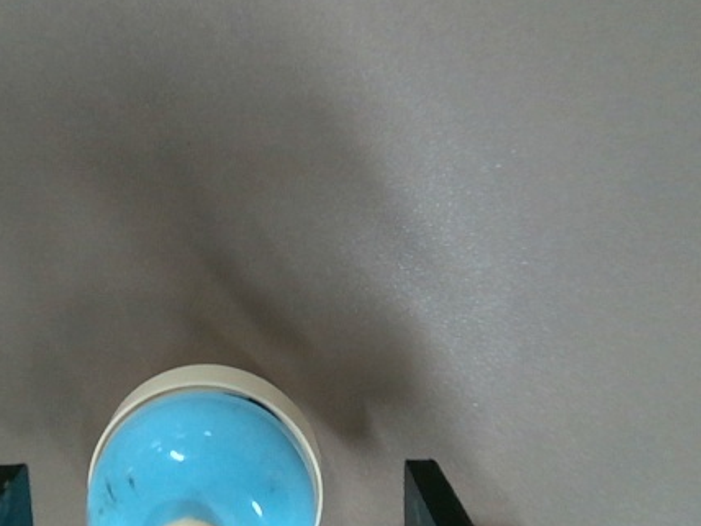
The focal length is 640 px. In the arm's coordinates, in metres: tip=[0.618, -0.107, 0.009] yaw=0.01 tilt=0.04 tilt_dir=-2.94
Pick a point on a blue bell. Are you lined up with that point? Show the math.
Blue bell: pixel (202, 494)
Where the gripper would land: (217, 472)
Gap right in the picture ~ -0.002 m
Gap up in the picture ~ 0.006 m (as if seen from straight overhead; perspective puts the point's pixel below the landing spot)
Picture right, in the arm's axes = (cos(yaw), sin(yaw)) = (cos(0.01), sin(0.01)) = (1.000, 0.010)
Picture up, in the arm's axes = (-sin(yaw), cos(yaw)) = (-0.010, 1.000)
Move = gap right * picture right + gap up * picture up = -0.002 * (1.000, 0.010) + 0.006 * (-0.010, 1.000) = (-0.002, 0.006) m
New position = tip + move = (0.618, -0.107) + (-0.002, 0.006) = (0.616, -0.101) m
Distance to move = sqrt((-0.002)**2 + 0.006**2) = 0.006 m
Lined up (within 0.02 m)? 0.006 < 0.02, so yes
